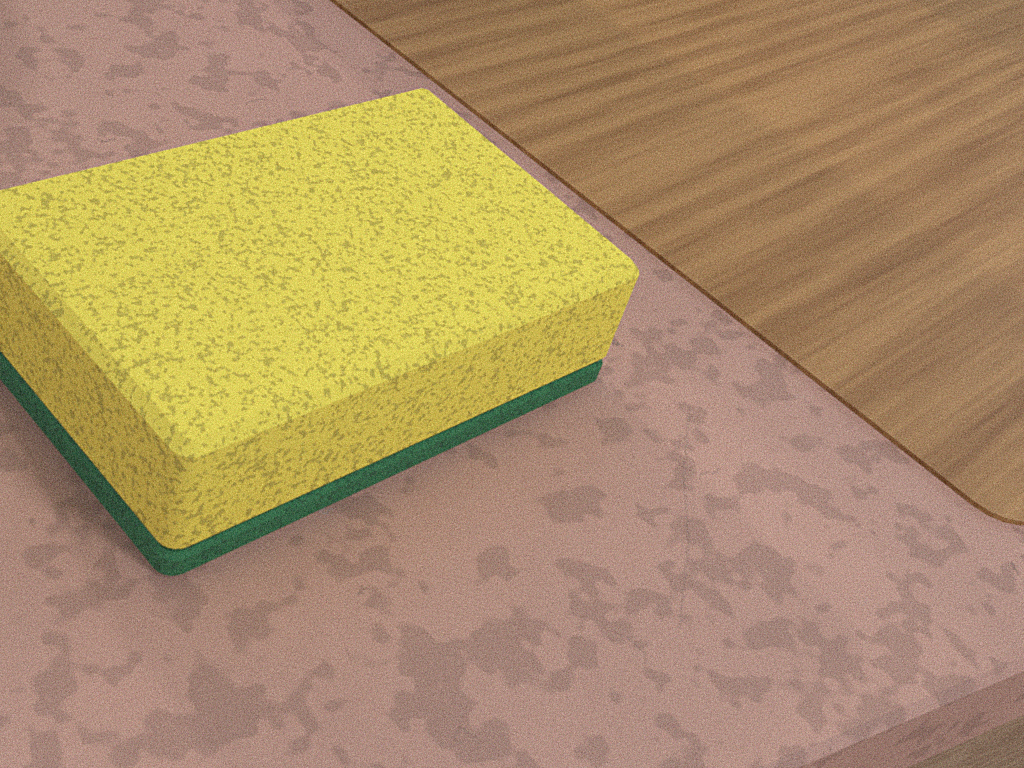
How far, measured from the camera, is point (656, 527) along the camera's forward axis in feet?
0.894

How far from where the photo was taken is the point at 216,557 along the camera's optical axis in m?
0.238

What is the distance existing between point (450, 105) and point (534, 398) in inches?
4.54

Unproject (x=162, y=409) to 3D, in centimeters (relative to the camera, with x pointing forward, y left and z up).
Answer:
(21.7, 5.4, -0.4)

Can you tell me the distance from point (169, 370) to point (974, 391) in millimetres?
197

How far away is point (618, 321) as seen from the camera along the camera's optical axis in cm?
28.7

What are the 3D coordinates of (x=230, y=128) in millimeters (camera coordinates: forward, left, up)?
(334, 67, 61)

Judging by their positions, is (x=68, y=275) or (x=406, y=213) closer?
(x=68, y=275)

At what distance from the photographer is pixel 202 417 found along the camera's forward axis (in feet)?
0.717

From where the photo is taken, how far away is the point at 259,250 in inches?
9.93

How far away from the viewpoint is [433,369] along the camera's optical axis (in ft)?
0.812

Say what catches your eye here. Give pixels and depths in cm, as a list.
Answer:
- sponge (292,315): 24.2 cm

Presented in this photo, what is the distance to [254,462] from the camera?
0.227 metres

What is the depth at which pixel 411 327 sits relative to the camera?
0.248 metres

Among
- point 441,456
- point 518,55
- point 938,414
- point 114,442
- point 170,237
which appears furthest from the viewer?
point 518,55

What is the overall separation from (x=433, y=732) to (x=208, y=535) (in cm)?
4.9

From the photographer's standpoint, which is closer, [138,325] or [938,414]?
[138,325]

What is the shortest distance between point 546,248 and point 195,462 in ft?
0.297
